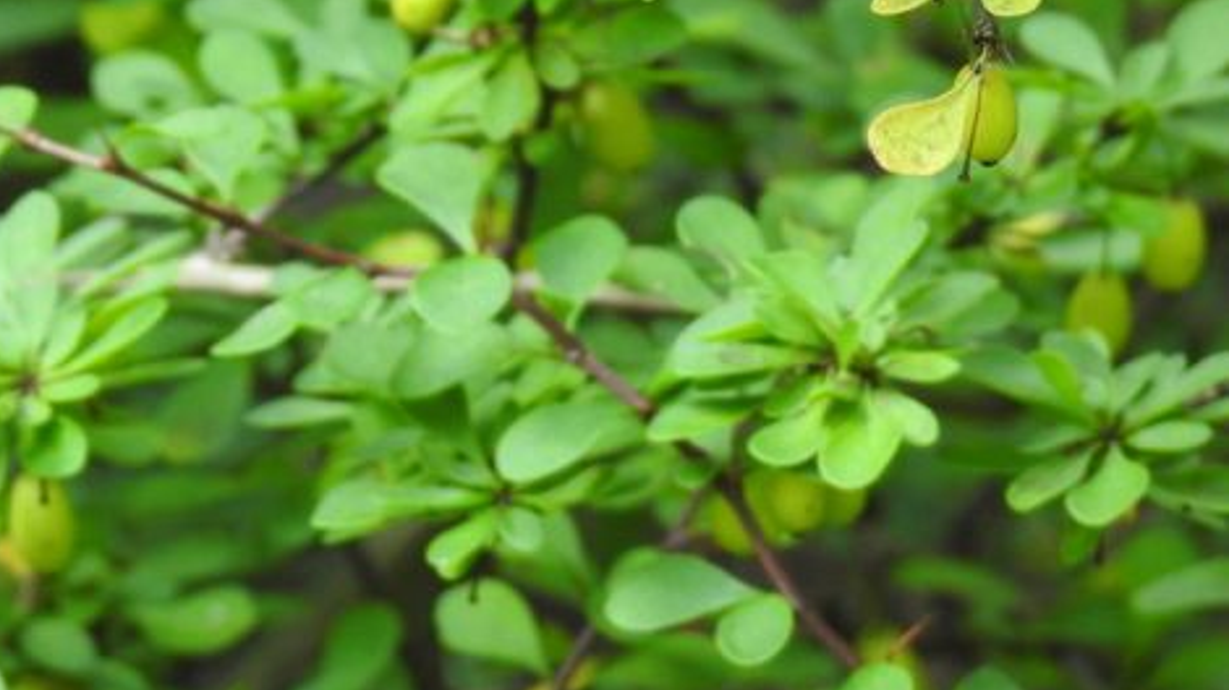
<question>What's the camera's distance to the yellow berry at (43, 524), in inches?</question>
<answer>15.5</answer>
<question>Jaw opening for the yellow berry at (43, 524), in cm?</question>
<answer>0.7</answer>
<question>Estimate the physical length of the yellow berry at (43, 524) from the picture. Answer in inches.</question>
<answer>0.4</answer>
